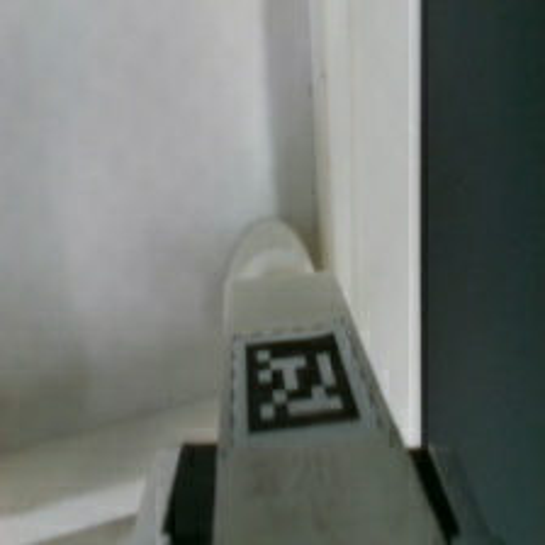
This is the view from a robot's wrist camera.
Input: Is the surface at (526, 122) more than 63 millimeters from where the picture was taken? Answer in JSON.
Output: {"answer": true}
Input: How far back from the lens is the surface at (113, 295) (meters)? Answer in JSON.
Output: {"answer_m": 0.135}
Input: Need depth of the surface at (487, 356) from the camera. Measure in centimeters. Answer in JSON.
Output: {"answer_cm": 15.9}
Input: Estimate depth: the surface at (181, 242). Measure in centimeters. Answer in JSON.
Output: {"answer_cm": 13.5}
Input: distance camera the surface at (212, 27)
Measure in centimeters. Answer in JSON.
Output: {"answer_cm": 12.7}
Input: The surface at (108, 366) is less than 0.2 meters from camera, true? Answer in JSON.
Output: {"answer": true}
